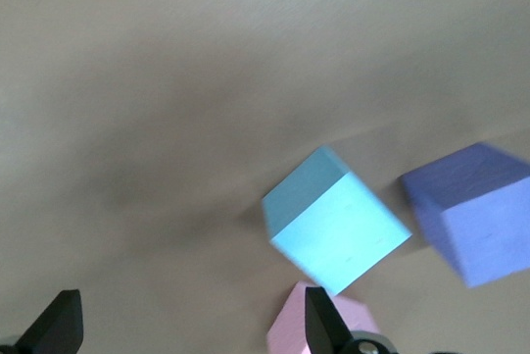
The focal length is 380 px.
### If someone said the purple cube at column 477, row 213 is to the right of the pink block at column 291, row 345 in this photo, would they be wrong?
no

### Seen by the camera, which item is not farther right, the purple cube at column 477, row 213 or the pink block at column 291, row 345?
the pink block

